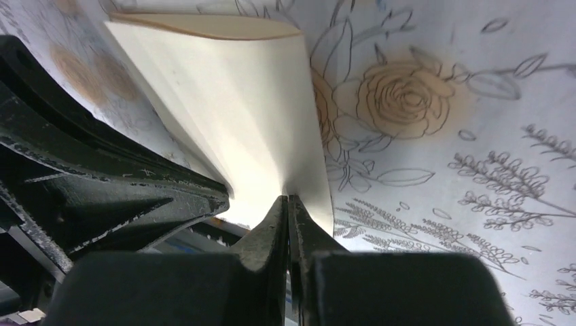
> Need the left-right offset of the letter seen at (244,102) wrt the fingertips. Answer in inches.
0.7 inches to the left.
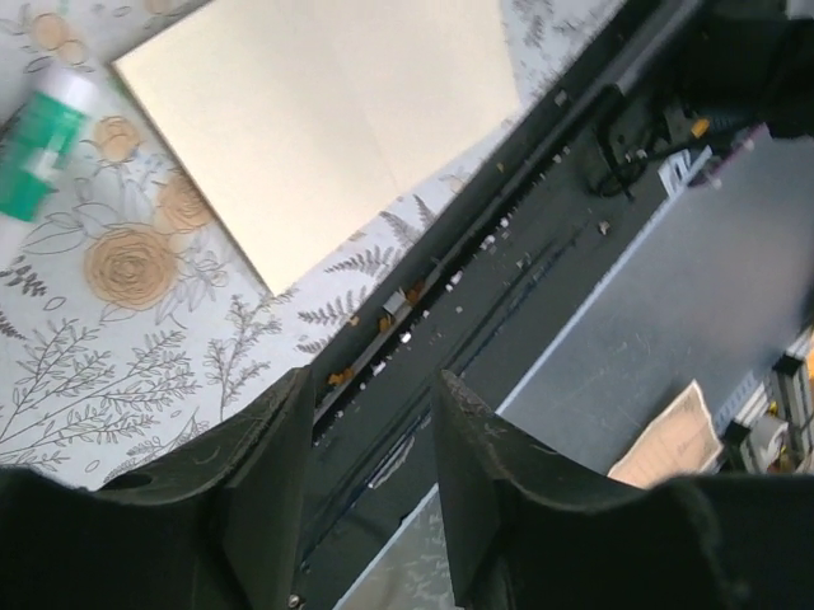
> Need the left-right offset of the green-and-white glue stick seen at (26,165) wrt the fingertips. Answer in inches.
5.1 inches to the left.
